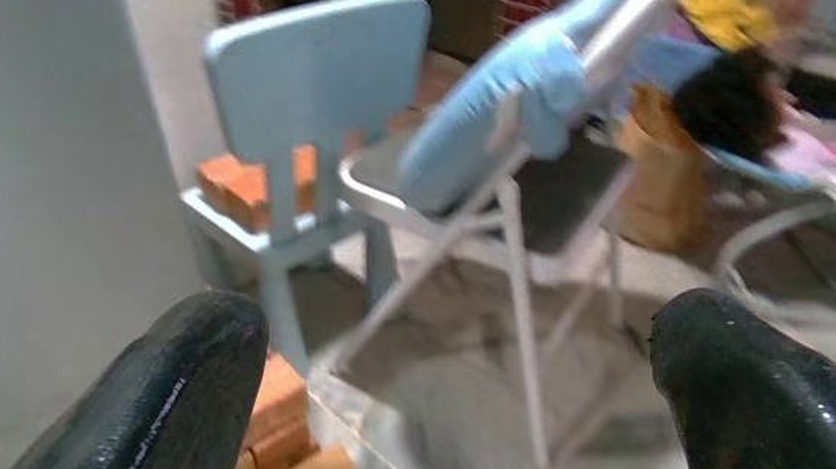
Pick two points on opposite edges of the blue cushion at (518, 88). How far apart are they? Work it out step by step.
Real size ≈ 12.6 cm
Edge pixels: (486, 56), (568, 138)
Apparent size = √((568 - 486)² + (138 - 56)²) = 116 px
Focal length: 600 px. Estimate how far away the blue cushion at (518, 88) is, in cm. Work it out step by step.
Depth = focal length · real size / apparent size = 600 · 12.6 / 116 = 65.2 cm
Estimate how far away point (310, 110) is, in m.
0.872
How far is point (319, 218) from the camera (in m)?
1.017
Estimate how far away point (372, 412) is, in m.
1.064
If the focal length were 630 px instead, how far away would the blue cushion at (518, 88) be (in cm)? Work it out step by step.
Depth = focal length · real size / apparent size = 630 · 12.6 / 116 = 68.4 cm
